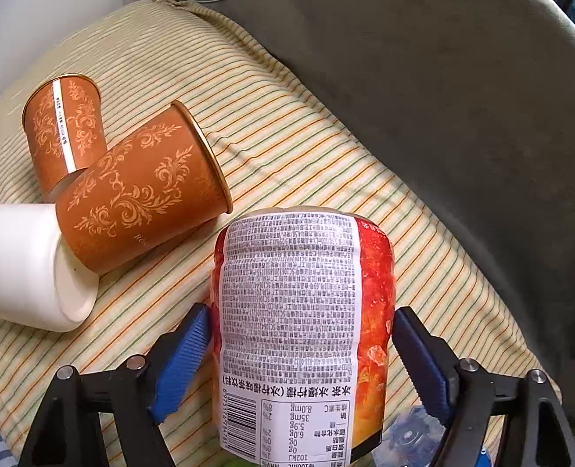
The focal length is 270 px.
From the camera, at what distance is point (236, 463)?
117 mm

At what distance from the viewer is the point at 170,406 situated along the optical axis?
0.069 metres

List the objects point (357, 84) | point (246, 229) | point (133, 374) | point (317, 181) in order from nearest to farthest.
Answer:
point (133, 374) < point (246, 229) < point (317, 181) < point (357, 84)

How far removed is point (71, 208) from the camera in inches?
3.83

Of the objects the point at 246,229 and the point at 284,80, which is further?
the point at 284,80

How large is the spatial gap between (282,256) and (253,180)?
0.104 m

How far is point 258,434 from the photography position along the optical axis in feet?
0.237

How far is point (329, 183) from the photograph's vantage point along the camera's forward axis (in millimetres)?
188

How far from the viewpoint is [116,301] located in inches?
5.48

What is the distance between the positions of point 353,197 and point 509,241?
0.164m

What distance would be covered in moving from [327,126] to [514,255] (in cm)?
21.6

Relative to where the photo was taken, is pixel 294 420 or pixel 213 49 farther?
pixel 213 49

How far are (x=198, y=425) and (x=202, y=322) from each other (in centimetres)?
8.2

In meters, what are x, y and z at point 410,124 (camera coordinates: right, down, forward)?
(0.105, -0.095, 0.203)

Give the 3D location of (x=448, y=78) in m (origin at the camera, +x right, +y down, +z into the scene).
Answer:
(0.119, -0.117, 0.151)

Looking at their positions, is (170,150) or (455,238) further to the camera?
(455,238)

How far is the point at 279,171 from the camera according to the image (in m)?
0.185

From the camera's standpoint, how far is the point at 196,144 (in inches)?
4.29

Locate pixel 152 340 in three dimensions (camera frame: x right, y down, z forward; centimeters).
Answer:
(-8.1, 6.2, 13.7)

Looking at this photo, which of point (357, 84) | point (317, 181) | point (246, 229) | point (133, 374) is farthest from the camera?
point (357, 84)

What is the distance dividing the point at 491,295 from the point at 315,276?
201mm

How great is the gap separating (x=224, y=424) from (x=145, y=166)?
0.110m

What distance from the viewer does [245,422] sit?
7.6cm
